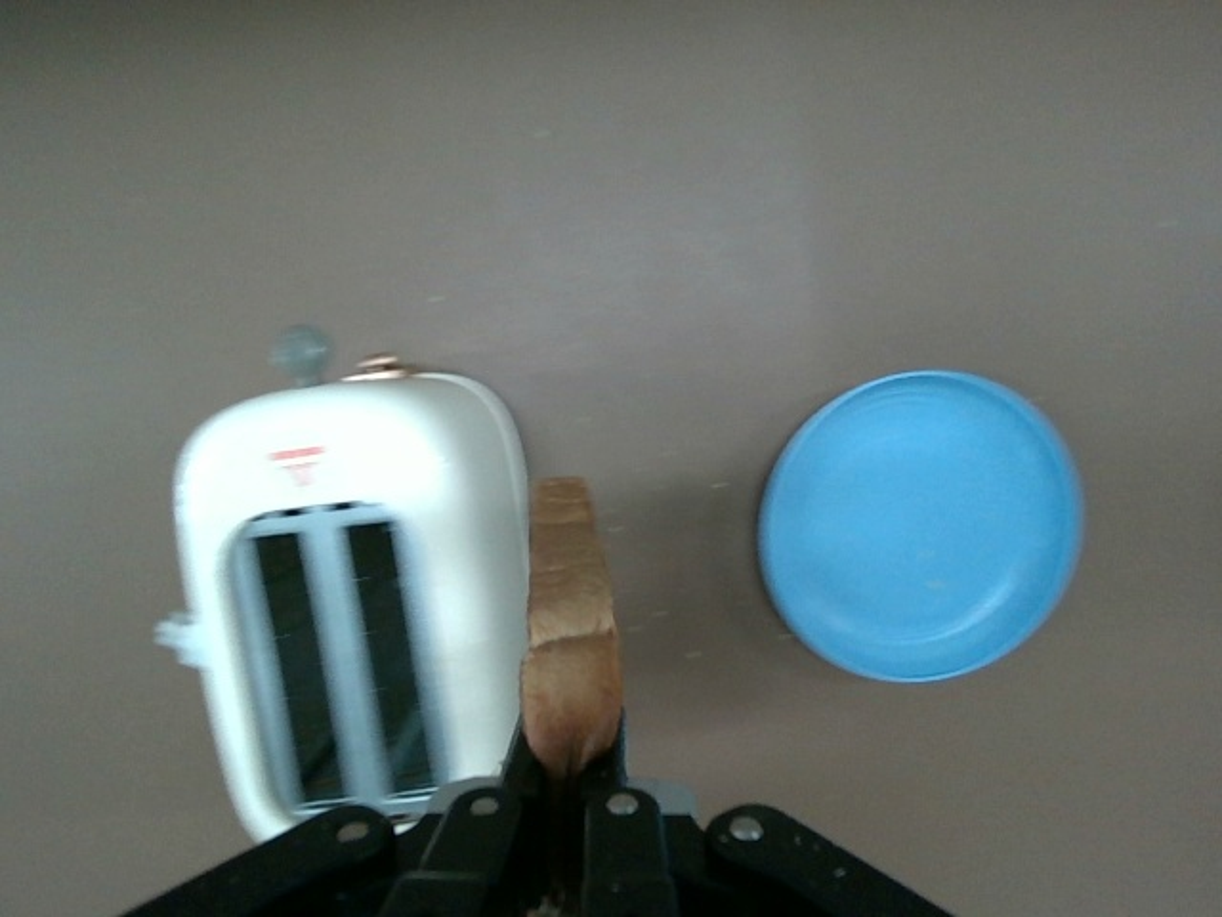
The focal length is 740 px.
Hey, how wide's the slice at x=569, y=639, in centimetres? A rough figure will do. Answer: My estimate is 2 centimetres.
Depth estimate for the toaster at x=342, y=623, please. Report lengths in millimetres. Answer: About 330 millimetres from the camera.
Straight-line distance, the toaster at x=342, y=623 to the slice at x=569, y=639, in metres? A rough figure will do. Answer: Just about 0.22 metres.
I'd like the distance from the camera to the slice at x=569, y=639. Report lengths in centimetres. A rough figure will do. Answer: Somewhere near 15 centimetres.
